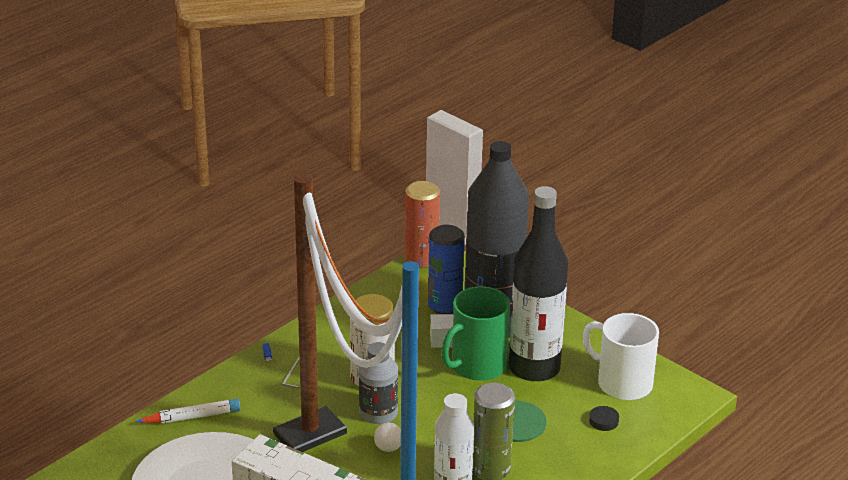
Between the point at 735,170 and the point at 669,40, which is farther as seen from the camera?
the point at 669,40

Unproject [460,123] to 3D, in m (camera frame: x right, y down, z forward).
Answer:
(0.083, -0.265, 4.028)

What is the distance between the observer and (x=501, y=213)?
8.232ft

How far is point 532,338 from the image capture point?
8.252 ft

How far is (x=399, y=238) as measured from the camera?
417.3cm

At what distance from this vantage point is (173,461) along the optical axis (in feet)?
7.844

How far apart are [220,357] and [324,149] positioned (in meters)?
0.877

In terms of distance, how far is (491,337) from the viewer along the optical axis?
8.258 feet

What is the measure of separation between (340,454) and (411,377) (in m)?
0.334

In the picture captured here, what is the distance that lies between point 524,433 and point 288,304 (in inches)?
61.54

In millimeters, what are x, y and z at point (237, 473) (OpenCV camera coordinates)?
(-221, 277, 2097)

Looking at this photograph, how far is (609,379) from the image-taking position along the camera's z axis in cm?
252.1

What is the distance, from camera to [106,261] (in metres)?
4.078

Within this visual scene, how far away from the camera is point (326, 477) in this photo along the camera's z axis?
207.0cm

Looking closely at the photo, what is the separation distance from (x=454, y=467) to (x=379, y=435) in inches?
4.90

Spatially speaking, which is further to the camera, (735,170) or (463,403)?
(735,170)

